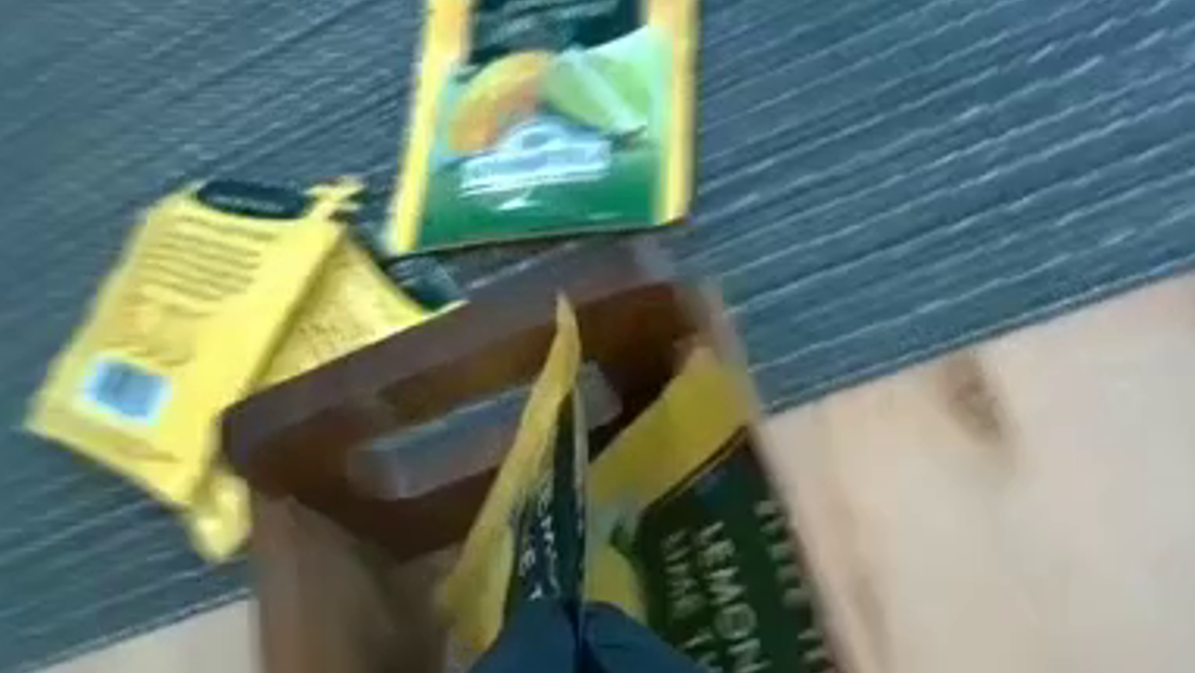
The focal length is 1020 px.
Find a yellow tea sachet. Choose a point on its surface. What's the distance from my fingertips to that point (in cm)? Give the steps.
Where the fingertips would meet: pixel (585, 662), depth ≈ 10.9 cm
Yellow tea sachet: pixel (549, 123), depth ≈ 22.0 cm
Forward = object depth - fingertip depth = 22.0 - 10.9 = 11.1 cm
Right of the fingertips ≈ 0.3 cm
Down from the fingertips ≈ -9.7 cm
Distance = sqrt(forward^2 + right^2 + down^2) = sqrt(11.1^2 + 0.3^2 + (-9.7)^2) = 14.7 cm
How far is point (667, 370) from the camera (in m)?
0.141
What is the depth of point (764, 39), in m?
0.213
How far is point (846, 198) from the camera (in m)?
0.193
